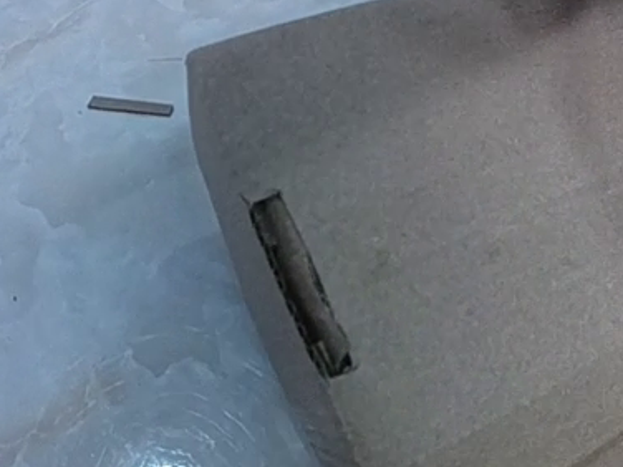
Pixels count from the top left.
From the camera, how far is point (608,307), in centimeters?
9.5 cm.
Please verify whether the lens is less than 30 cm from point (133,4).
Yes.
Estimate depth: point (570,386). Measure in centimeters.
9.0 cm.
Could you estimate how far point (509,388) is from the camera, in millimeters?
89 mm.
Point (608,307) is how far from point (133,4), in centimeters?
20.1 cm.
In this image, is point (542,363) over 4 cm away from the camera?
Yes.
